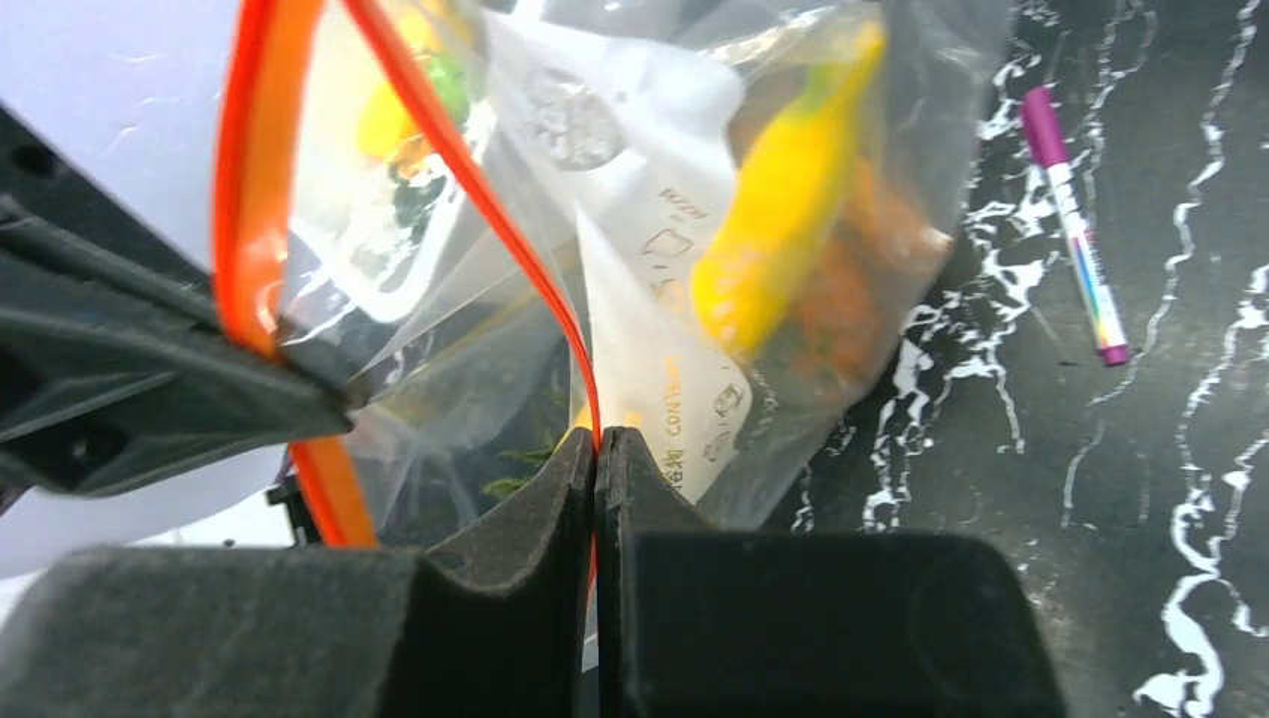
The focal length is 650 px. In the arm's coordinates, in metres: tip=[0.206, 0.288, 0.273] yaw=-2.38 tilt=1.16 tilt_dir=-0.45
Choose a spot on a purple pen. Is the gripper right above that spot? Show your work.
Purple pen: pixel (1042, 127)
Where the gripper would land: (908, 450)
Gap right in the image ≈ 0.078 m
Gap up in the image ≈ 0.157 m
Image right, in the arm's axes = (cos(yaw), sin(yaw)) = (cos(-2.38), sin(-2.38)) = (-0.724, -0.690)
Image up, in the arm's axes = (-sin(yaw), cos(yaw)) = (0.690, -0.724)
Move = gap right × image right + gap up × image up = 0.078 × (-0.724, -0.690) + 0.157 × (0.690, -0.724) = (0.052, -0.167) m
Goal = tip + move = (0.206, 0.288) + (0.052, -0.167) = (0.258, 0.121) m
Length of the move = √(0.052² + (-0.167)²) = 0.175 m
Lined up (within 0.02 m)? 0.175 ≥ 0.02, so no
